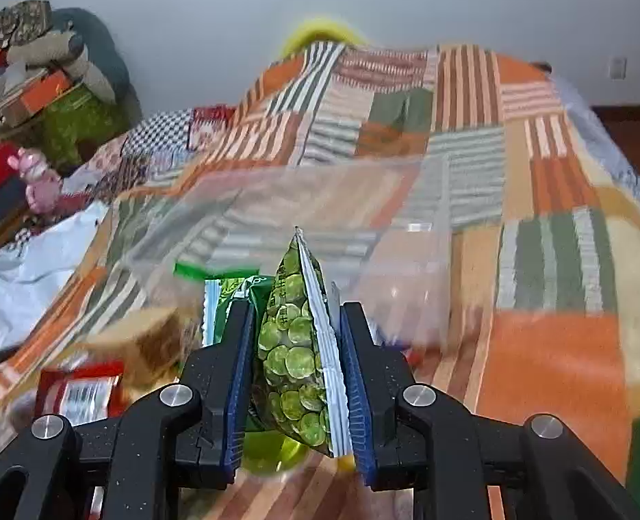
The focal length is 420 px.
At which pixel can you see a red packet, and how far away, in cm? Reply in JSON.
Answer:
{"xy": [79, 393], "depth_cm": 23.3}

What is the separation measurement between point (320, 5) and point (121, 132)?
3.431ft

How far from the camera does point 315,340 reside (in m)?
0.104

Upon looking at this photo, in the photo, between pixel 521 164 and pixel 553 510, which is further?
pixel 521 164

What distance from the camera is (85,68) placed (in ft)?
4.742

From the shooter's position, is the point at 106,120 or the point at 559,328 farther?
the point at 106,120

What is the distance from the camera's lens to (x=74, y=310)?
430 mm

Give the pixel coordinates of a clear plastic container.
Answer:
(400, 239)

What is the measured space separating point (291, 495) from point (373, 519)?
5.4cm

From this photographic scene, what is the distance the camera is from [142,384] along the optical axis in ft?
0.917

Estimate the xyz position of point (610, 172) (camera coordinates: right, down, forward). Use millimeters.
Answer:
(426, -114, 501)

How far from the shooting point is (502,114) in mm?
597

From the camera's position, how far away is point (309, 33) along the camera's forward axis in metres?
1.469

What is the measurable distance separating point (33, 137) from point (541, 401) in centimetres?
183.0

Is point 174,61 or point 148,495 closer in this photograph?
point 148,495

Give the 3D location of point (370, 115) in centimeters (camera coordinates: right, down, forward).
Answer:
(8.5, -23.6, 66.5)

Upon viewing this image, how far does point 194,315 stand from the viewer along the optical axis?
0.271m

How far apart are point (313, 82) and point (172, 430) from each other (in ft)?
2.391

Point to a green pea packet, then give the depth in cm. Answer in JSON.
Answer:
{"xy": [298, 362], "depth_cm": 10.4}

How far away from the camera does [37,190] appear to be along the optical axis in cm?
99.1
